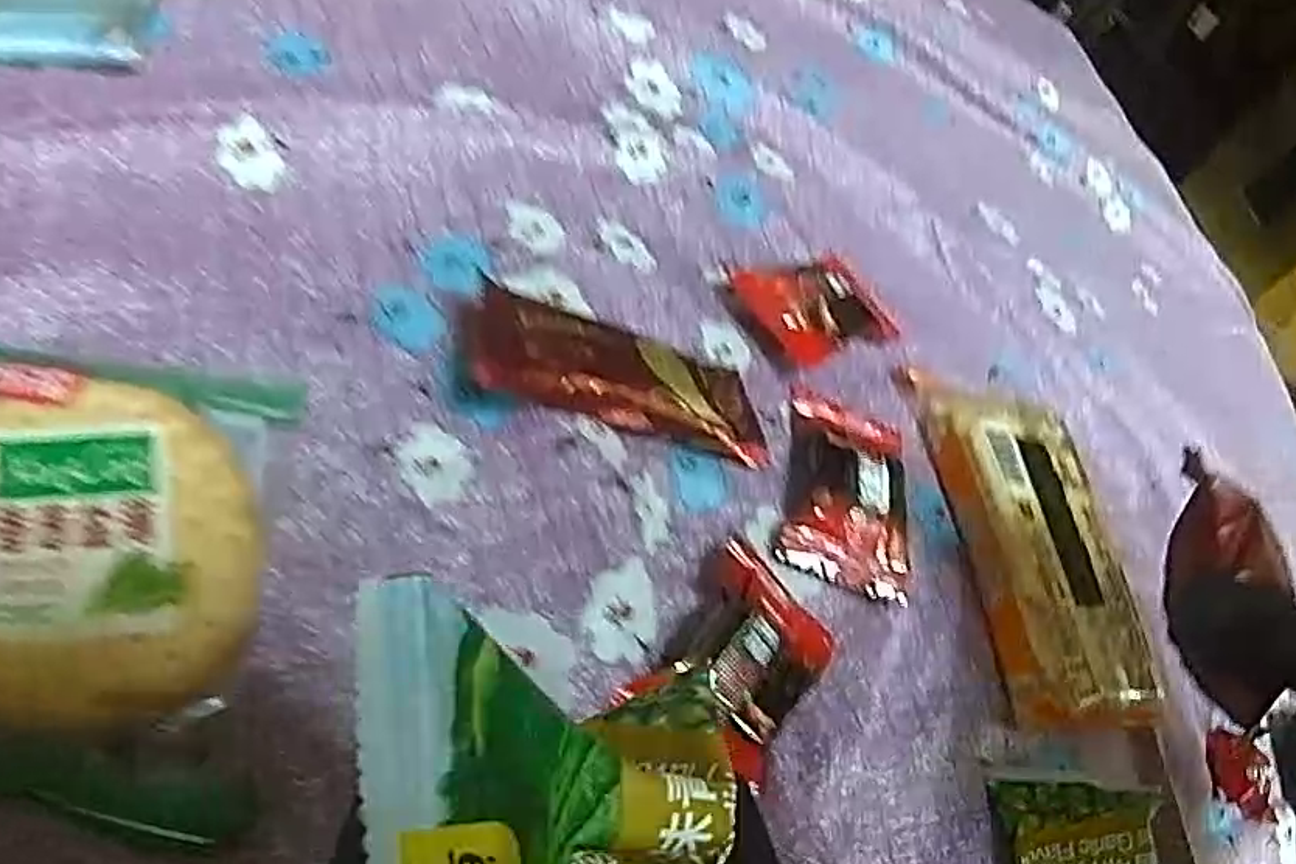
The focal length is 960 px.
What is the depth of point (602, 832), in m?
0.10
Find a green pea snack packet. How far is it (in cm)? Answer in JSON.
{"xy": [527, 839], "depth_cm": 9.9}
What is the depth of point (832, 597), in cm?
23.9
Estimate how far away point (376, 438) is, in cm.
21.3
